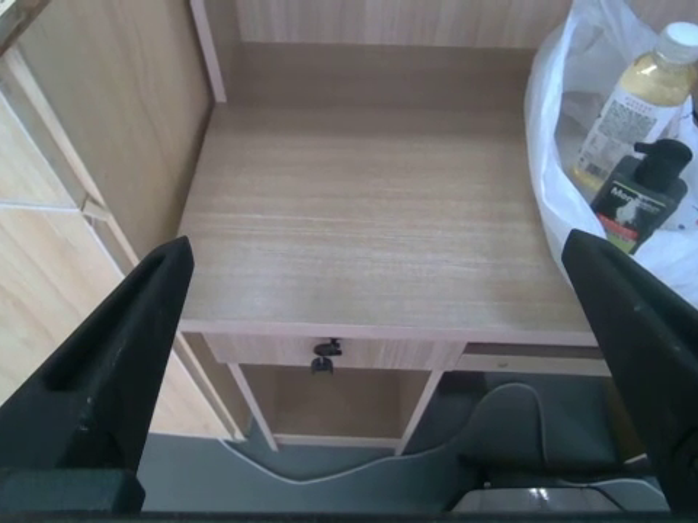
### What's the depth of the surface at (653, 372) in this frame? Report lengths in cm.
approx. 9.6 cm

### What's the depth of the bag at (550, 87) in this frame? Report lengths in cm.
approx. 47.0 cm

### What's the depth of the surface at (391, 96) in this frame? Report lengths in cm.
approx. 65.4 cm

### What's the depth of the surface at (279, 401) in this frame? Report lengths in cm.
approx. 97.7 cm

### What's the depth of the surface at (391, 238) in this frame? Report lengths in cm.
approx. 51.6 cm

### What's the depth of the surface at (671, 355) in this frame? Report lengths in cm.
approx. 9.1 cm

